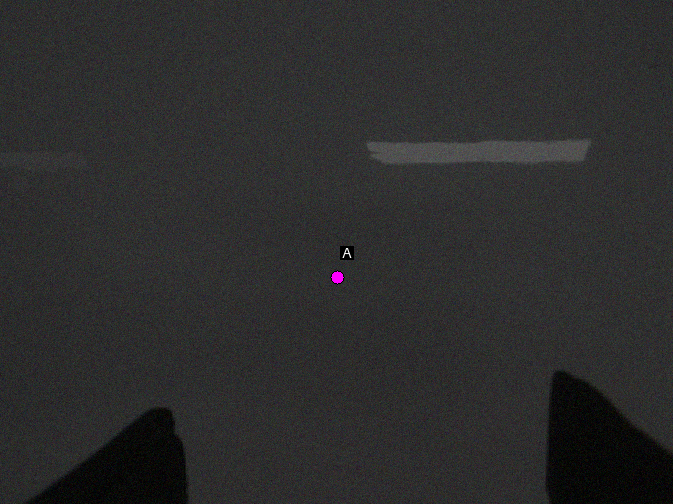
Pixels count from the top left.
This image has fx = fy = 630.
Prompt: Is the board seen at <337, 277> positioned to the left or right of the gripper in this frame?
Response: left

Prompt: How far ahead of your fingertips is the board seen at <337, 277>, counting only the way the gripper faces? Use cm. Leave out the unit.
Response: 21.9

